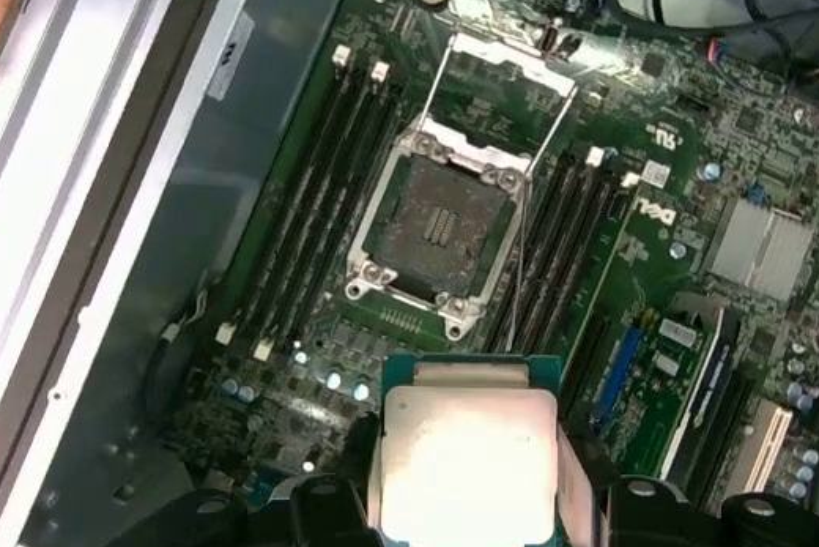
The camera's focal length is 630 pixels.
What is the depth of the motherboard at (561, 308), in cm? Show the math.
Real span ~ 30.7 cm
Endpoints: (265, 185), (810, 413)
Apparent span = sqrt((810 - 265)**2 + (413 - 185)**2) = 591 px
Depth = focal length * real span / apparent span = 630 * 30.7 / 591 = 32.7 cm
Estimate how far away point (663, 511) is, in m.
0.102
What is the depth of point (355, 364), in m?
0.320
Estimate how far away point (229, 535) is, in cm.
9.7
